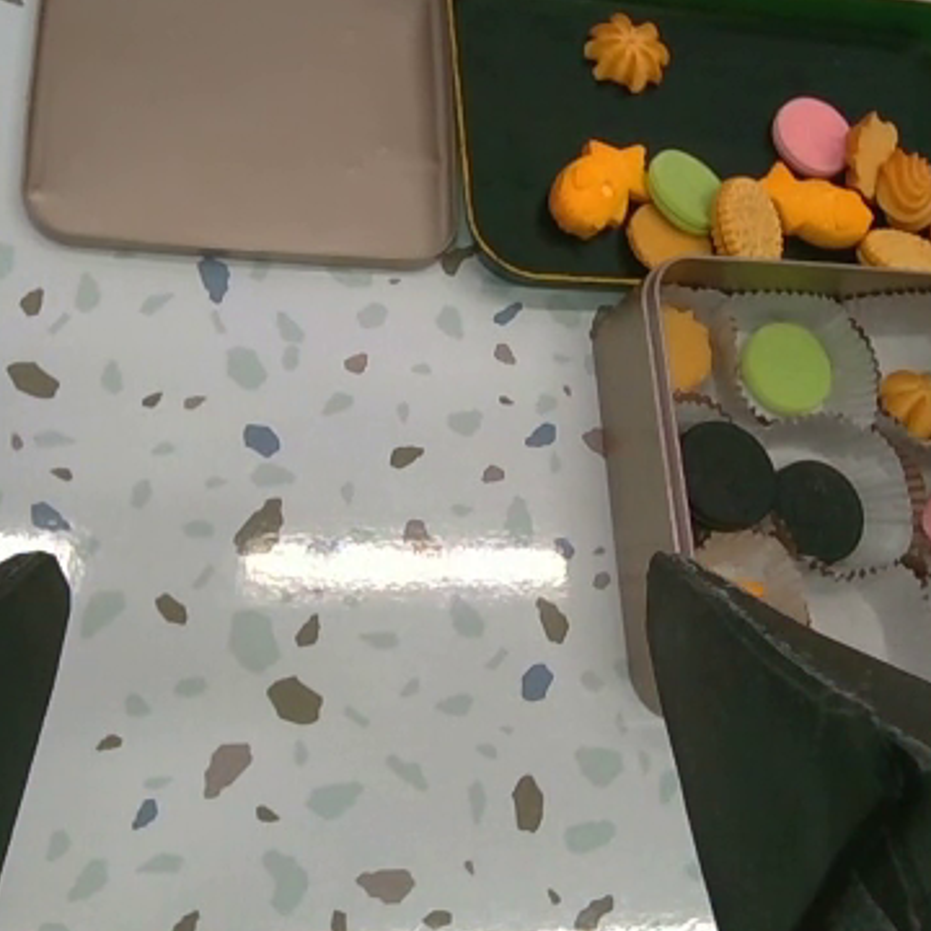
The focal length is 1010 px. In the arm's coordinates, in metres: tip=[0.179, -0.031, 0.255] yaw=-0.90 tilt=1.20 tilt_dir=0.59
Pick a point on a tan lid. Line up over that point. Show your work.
Tan lid: at (241, 73)
Where the gripper would land: (239, 689)
Gap right in the picture ≈ -0.014 m
Gap up in the picture ≈ 0.272 m
Picture right, in the arm's axes = (cos(yaw), sin(yaw)) = (cos(-0.90), sin(-0.90)) = (0.622, -0.783)
Picture up, in the arm's axes = (-sin(yaw), cos(yaw)) = (0.783, 0.622)
Move = gap right × picture right + gap up × picture up = -0.014 × (0.622, -0.783) + 0.272 × (0.783, 0.622) = (0.204, 0.180) m
New position = tip + move = (0.179, -0.031) + (0.204, 0.180) = (0.383, 0.149) m
Distance to move = √(0.204² + 0.180²) = 0.272 m
Already lined up (within 0.02 m)? 0.272 ≥ 0.02, so no
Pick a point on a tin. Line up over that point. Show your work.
Tin: at (619, 474)
Where the gripper would land: (239, 689)
Gap right in the picture ≈ 0.153 m
Gap up in the picture ≈ 0.089 m
Picture right, in the arm's axes = (cos(yaw), sin(yaw)) = (cos(-0.90), sin(-0.90)) = (0.622, -0.783)
Picture up, in the arm's axes = (-sin(yaw), cos(yaw)) = (0.783, 0.622)
Move = gap right × picture right + gap up × picture up = 0.153 × (0.622, -0.783) + 0.089 × (0.783, 0.622) = (0.165, -0.064) m
New position = tip + move = (0.179, -0.031) + (0.165, -0.064) = (0.344, -0.095) m
Distance to move = √(0.165² + (-0.064)²) = 0.177 m
Already lined up (within 0.02 m)? 0.177 ≥ 0.02, so no
